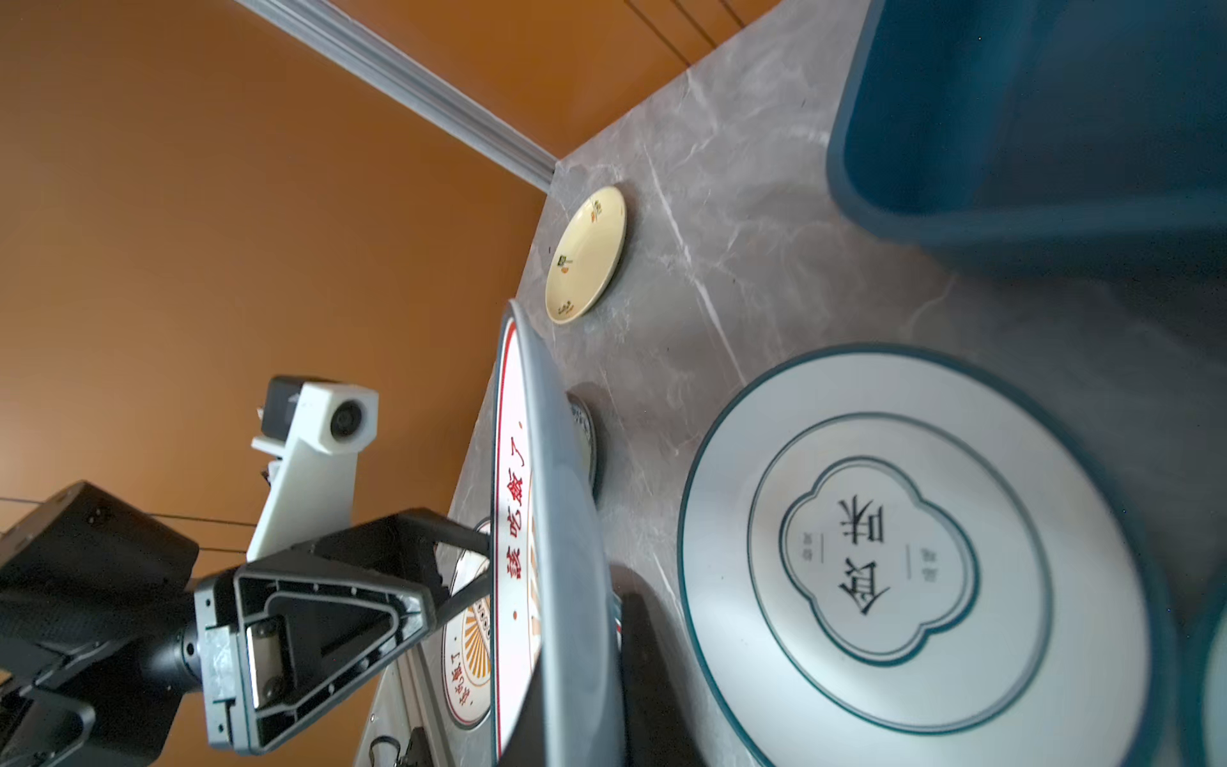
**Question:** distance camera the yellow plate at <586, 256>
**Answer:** Close to 512 mm.

